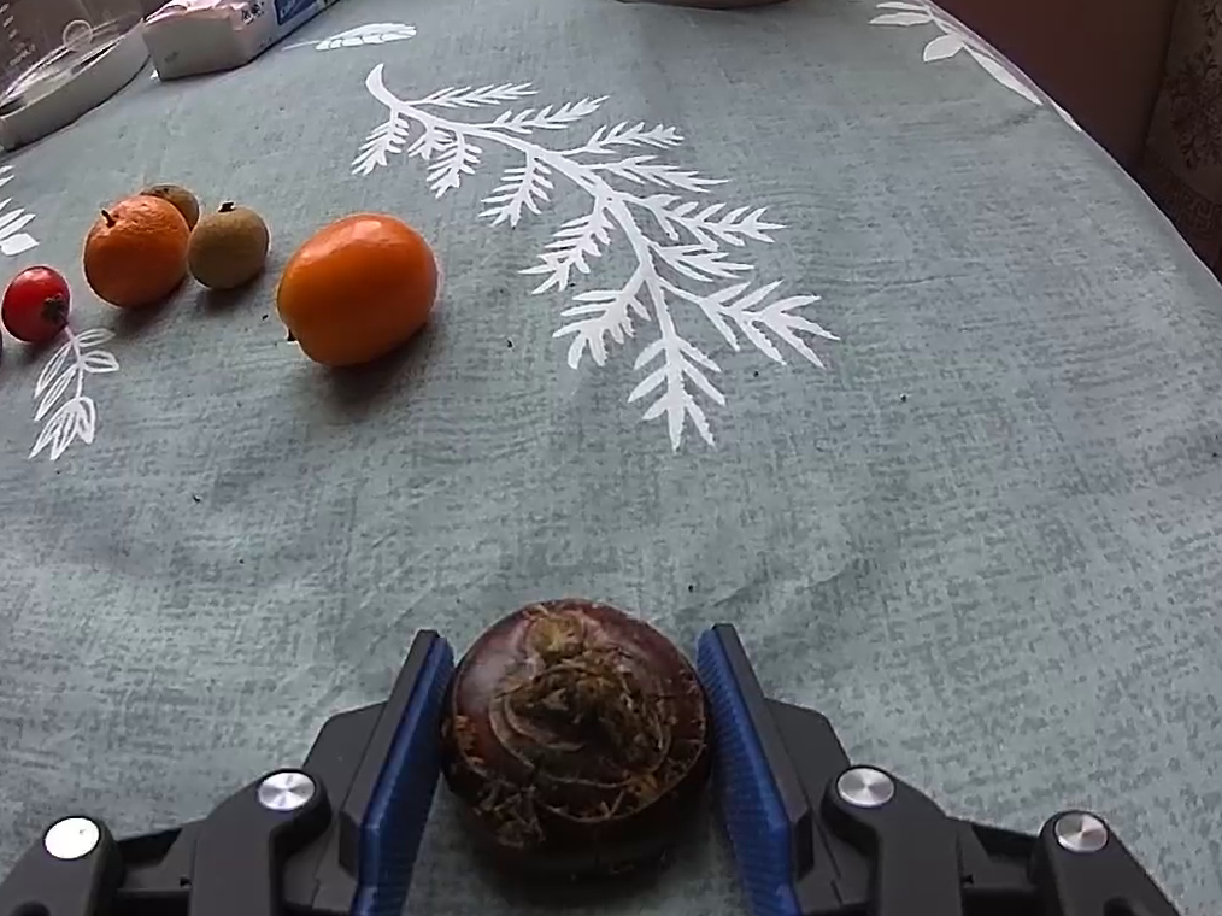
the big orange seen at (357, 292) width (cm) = 4
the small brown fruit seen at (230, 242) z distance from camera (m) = 0.21
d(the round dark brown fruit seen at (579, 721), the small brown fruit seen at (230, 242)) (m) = 0.19
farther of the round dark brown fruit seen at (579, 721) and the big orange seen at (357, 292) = big orange
